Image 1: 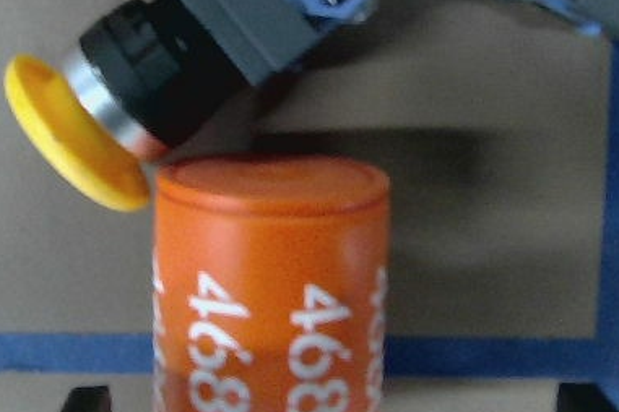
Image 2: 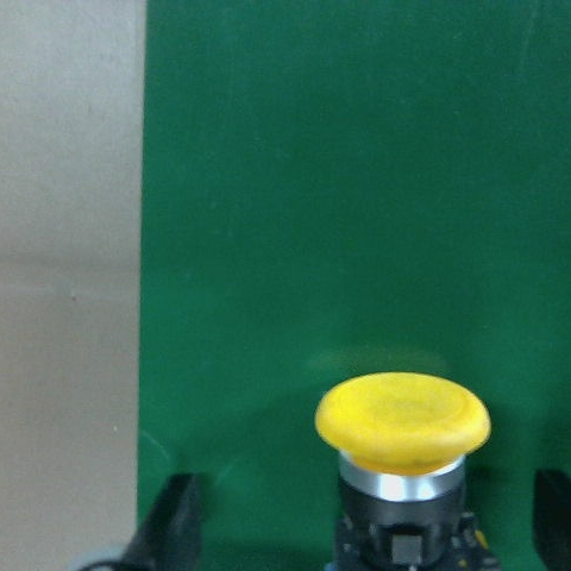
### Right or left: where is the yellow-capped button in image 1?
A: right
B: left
B

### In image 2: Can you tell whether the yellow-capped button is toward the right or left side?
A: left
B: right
B

